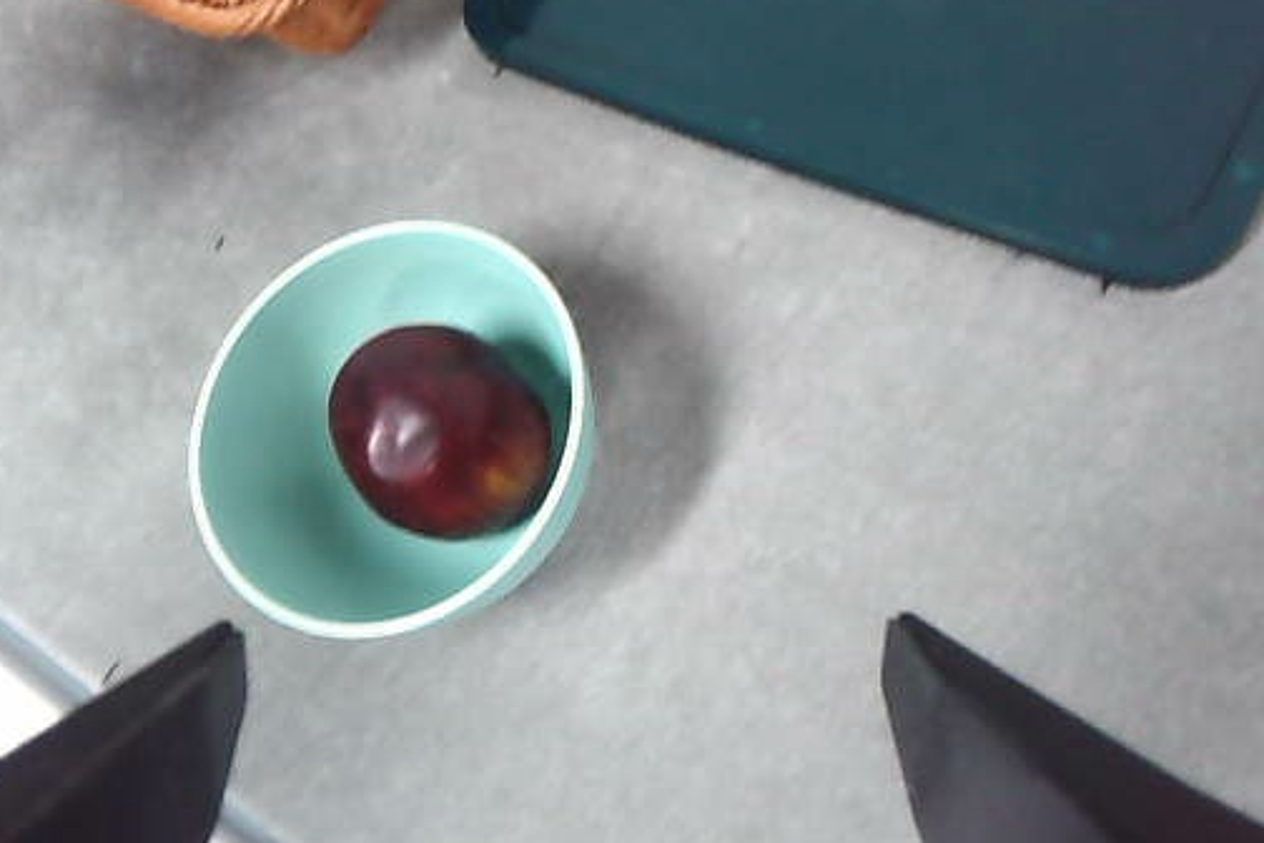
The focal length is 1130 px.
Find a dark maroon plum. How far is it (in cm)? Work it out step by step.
Location: (440, 435)
Edge pixels: (332, 431), (550, 431)
Size in the image = 550 − 332 = 218 px
Real size ≈ 6.1 cm
Distance = focal length × real size ÷ size in the image = 1130 × 6.1 ÷ 218 = 31.6 cm
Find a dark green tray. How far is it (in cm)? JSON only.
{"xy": [1037, 21], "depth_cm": 34.1}
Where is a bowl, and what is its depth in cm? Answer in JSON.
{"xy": [289, 535], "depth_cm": 32.7}
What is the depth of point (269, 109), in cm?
43.7
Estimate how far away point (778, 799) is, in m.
0.295
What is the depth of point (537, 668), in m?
0.328
